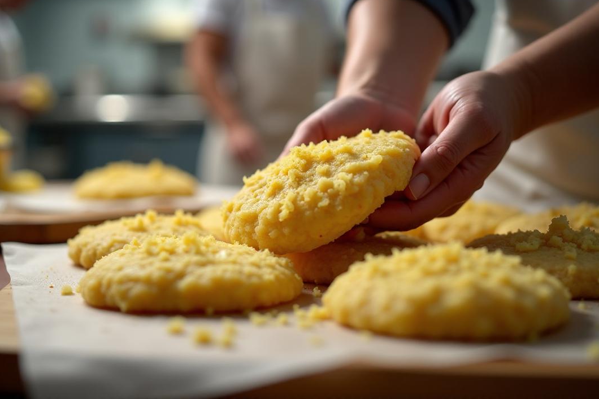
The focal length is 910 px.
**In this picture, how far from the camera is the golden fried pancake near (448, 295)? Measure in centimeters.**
51.1

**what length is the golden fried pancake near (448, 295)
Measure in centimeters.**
14.0

